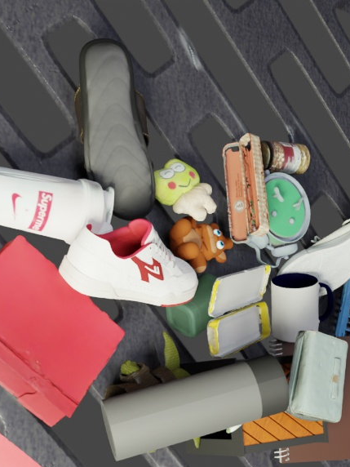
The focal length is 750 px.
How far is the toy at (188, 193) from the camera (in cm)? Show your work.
Edge pixels: (158, 169), (204, 220)
True size parallel to the image plane ≈ 11.0 cm
Size in the image = √((204 - 158)² + (220 - 169)²) = 69 px
Distance from the camera = focal length × true size / size in the image = 750 × 11.0 / 69 = 119.6 cm
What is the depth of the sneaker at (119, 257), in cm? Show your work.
Edge pixels: (59, 265), (198, 285)
True size parallel to the image plane ≈ 19.8 cm
Size in the image = √((198 - 59)² + (285 - 265)²) = 140 px
Distance from the camera = focal length × true size / size in the image = 750 × 19.8 / 140 = 106.1 cm
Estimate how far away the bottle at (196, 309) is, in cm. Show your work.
Edge pixels: (168, 324), (218, 278)
True size parallel to the image plane ≈ 10.8 cm
Size in the image = √((218 - 168)² + (324 - 278)²) = 68 px
Distance from the camera = focal length × true size / size in the image = 750 × 10.8 / 68 = 119.1 cm
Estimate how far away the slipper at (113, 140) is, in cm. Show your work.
Edge pixels: (99, 38), (126, 220)
True size parallel to the image plane ≈ 27.6 cm
Size in the image = √((126 - 99)² + (220 - 38)²) = 184 px
Distance from the camera = focal length × true size / size in the image = 750 × 27.6 / 184 = 112.5 cm
